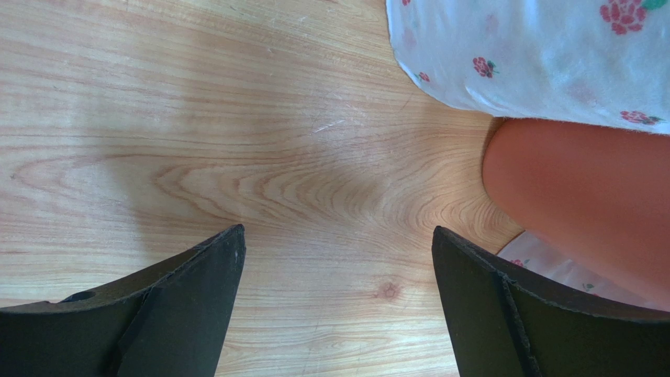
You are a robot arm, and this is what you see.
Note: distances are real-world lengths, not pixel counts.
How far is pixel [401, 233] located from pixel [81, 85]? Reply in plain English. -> That's roughly 15.5 centimetres.
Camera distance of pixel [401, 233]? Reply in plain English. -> It's 18.8 centimetres away.
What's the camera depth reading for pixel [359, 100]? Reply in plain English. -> 15.6 centimetres from the camera.
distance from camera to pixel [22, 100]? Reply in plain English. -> Its depth is about 11.2 centimetres.
